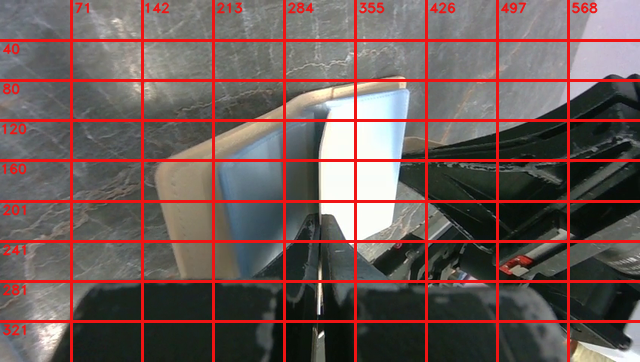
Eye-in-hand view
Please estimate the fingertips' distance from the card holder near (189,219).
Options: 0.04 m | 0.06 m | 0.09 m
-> 0.06 m
